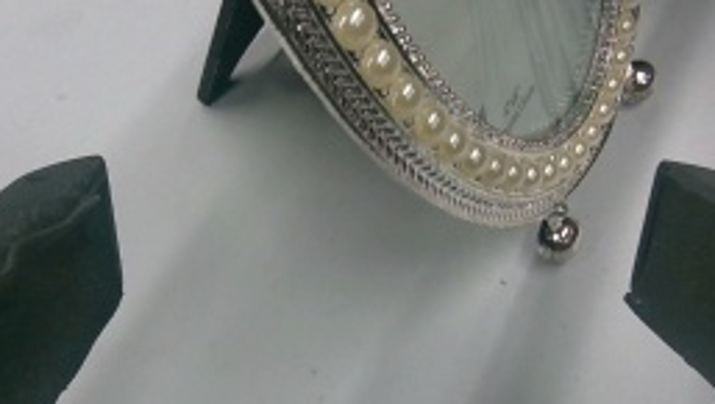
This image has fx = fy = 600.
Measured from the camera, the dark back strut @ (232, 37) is 18.9 cm away.
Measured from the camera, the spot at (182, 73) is 20.8 cm away.
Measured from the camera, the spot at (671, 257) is 8.9 cm away.
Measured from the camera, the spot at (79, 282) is 8.1 cm away.
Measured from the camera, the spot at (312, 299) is 15.7 cm away.
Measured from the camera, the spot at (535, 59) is 13.7 cm away.
